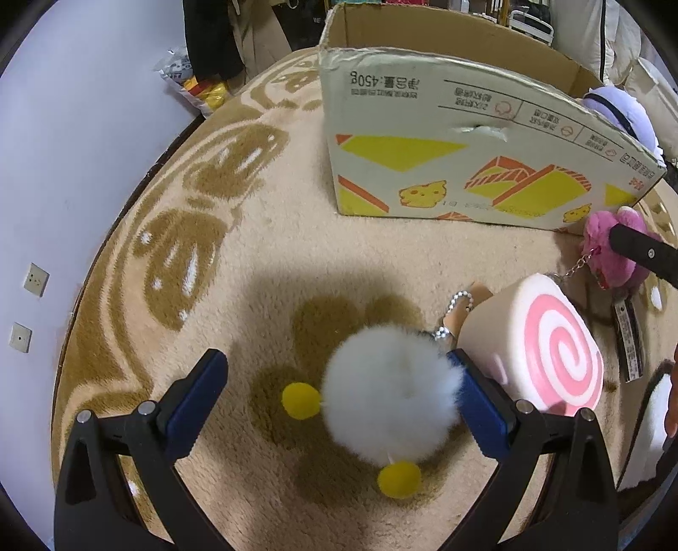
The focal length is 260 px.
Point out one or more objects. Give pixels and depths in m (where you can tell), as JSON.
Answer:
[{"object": "white fluffy pompom", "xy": [391, 391]}, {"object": "pink swirl cake squishy", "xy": [546, 352], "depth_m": 0.074}, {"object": "beige rug", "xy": [263, 254], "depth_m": 0.162}]

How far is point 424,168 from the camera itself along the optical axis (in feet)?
0.390

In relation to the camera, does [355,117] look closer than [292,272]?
Yes

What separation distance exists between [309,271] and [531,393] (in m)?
0.131

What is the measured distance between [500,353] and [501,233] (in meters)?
0.112

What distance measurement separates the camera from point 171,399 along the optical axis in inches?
2.64

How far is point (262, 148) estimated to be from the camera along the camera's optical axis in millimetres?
210

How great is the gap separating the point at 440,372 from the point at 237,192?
18.6 centimetres

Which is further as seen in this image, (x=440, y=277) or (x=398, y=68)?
(x=440, y=277)

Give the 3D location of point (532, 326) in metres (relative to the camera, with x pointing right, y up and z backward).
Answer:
(0.075, -0.019, -0.078)

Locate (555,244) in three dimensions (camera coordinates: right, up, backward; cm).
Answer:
(17.3, 2.5, -15.0)

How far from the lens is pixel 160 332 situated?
0.155 m

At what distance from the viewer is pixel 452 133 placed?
0.095 metres

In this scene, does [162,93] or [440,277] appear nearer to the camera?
[440,277]

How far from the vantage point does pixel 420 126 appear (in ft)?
0.309

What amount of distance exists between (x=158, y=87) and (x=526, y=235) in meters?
1.208

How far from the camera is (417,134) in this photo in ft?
0.325

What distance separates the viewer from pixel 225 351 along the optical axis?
13.6 cm
